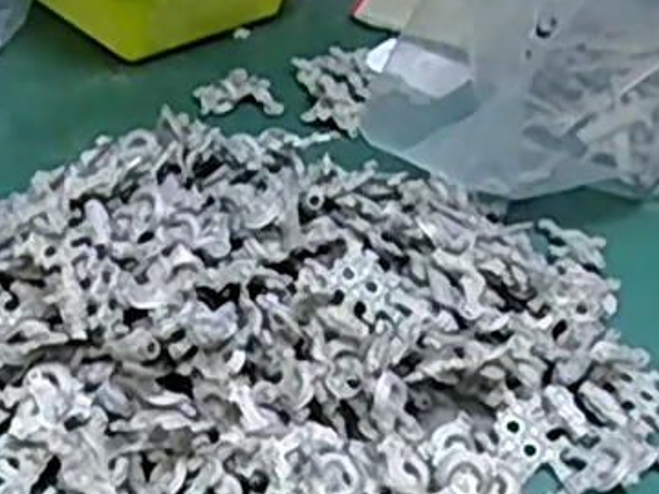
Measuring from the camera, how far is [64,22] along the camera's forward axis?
810 millimetres

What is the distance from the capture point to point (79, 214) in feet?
1.672

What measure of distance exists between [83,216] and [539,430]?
223 millimetres

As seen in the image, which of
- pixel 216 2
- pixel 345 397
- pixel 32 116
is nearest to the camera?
pixel 345 397

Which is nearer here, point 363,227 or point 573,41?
point 363,227

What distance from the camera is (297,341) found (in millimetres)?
509

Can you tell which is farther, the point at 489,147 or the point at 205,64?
the point at 205,64

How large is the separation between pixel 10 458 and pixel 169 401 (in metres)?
0.070

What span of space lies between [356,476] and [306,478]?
0.82 inches

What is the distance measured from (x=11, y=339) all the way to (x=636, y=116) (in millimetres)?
426

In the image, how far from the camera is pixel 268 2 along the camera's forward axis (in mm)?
831

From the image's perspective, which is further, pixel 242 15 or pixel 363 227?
pixel 242 15

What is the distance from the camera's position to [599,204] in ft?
2.228

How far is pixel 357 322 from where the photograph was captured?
51.0cm

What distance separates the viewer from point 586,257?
0.620 m

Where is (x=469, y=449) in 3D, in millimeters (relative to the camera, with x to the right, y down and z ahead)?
(59, 86, 492)

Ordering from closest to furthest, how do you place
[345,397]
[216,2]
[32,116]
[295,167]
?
1. [345,397]
2. [295,167]
3. [32,116]
4. [216,2]

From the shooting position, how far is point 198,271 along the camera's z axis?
0.521 m

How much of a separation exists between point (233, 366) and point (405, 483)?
0.090 metres

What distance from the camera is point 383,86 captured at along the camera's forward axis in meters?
0.768

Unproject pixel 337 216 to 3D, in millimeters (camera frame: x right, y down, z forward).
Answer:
(4, -15, 576)

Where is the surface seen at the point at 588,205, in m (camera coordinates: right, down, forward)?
(0.152, -0.025, 0.677)

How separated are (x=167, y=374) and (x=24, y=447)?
2.73 inches
